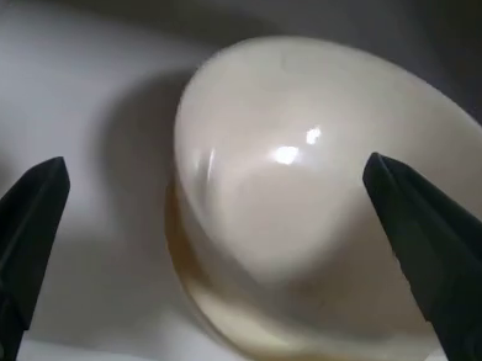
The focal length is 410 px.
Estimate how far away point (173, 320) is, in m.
0.187
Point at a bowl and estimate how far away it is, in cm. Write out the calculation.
Pixel: (349, 206)
Opposite edges: (195, 304), (454, 103)
Apparent size = √((454 - 195)² + (304 - 103)²) = 328 px
Real size ≈ 15.8 cm
Distance from the camera = focal length · real size / apparent size = 410 · 15.8 / 328 = 19.8 cm
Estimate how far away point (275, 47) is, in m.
0.208
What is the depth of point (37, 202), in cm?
10.2
